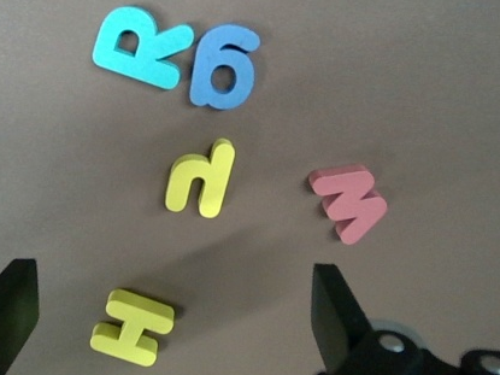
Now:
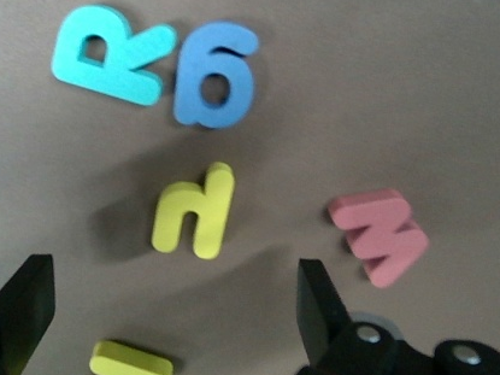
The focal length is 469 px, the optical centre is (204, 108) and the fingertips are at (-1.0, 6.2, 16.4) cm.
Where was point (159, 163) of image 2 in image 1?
[174, 136]
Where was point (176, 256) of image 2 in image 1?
[184, 214]
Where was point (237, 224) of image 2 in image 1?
[235, 189]
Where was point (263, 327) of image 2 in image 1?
[252, 278]
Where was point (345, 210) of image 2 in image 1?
[322, 180]
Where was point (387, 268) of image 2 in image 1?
[354, 228]
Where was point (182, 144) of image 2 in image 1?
[194, 121]
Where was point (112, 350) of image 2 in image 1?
[124, 296]
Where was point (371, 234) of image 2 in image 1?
[343, 200]
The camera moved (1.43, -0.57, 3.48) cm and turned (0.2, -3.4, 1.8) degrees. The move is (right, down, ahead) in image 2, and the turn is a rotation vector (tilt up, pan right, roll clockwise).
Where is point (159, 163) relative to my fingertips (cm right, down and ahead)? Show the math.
Same point in image 1: (174, 136)
Lens distortion: small
Corrected for the turn = (174, 136) rotated by (-0.2, 3.4, -1.8) degrees = (203, 138)
Shift in x = 203 - 159 = 44 px
Pixels from centre = 203 - 204 = -1 px
Depth = (focal length · move right - pixels from centre · move ahead) / shift = (469 · 1.43 - (-1) · 3.48) / 44 = (670.67 - (-3.48)) / 44 = 674.15 / 44 = 15.3 cm
Right of the camera = (x - centre x) · depth / focal length = (159 - 204) · 15.3 / 469 = -1.5 cm
Down from the camera = (y - centre y) · depth / focal length = (163 - 108) · 15.3 / 469 = 1.8 cm
From the fingertips = (right, down, depth) - fingertips = (-1.5, 1.8, 15.3) - (-1.0, 6.2, 16.4) = (-0.5, -4.4, -1.1) cm
Would the fingertips close on that exact spot? no
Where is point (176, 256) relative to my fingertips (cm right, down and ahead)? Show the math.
Same point in image 1: (184, 214)
Lens distortion: small
Corrected for the turn = (184, 214) rotated by (-0.2, 3.4, -1.8) degrees = (215, 216)
Shift in y = 216 - 256 = -40 px
Pixels from centre = 216 - 108 = 108 px
Depth = (focal length · move down - pixels from centre · move ahead) / shift = (469 · (-0.57) - 108 · 3.48) / (-40) = (-267.33 - 375.84) / (-40) = -643.17 / (-40) = 16.1 cm
Right of the camera = (x - centre x) · depth / focal length = (176 - 204) · 16.1 / 469 = -1.0 cm
Down from the camera = (y - centre y) · depth / focal length = (256 - 108) · 16.1 / 469 = 5.1 cm
From the fingertips = (right, down, depth) - fingertips = (-1.0, 5.1, 16.1) - (-1.0, 6.2, 16.4) = (0.0, -1.1, -0.3) cm
Would the fingertips close on that exact spot? maybe
